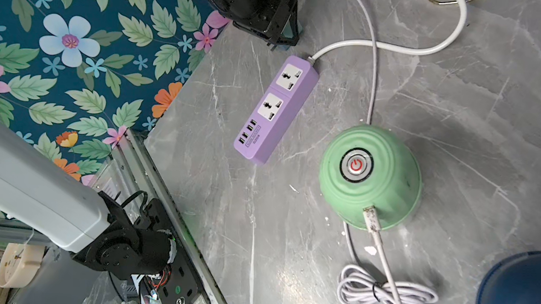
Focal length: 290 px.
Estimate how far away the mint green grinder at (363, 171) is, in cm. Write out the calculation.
Real span ≈ 8.9 cm
Opposite edges: (332, 140), (407, 215)
Span in pixels = √((407 − 332)² + (215 − 140)²) = 106 px
Distance = focal length × real span ÷ span in pixels = 290 × 8.9 ÷ 106 = 24.3 cm
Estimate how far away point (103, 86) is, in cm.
59.8
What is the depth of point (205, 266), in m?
0.45
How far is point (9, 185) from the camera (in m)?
0.26
